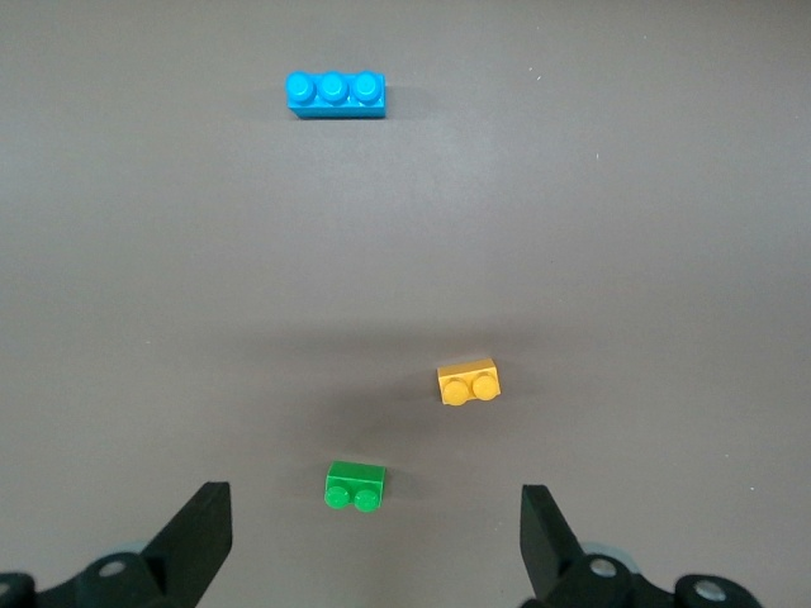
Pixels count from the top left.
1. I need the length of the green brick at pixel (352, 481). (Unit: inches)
Around 2.5 inches, longest side.
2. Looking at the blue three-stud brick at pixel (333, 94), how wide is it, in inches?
Around 1.7 inches across.
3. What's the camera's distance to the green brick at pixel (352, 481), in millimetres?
The depth is 539 millimetres.
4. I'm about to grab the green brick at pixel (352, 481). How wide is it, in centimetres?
Just about 4.4 centimetres.
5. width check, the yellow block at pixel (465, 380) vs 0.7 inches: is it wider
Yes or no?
Yes.
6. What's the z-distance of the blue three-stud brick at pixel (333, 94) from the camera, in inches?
Depth: 18.2 inches.
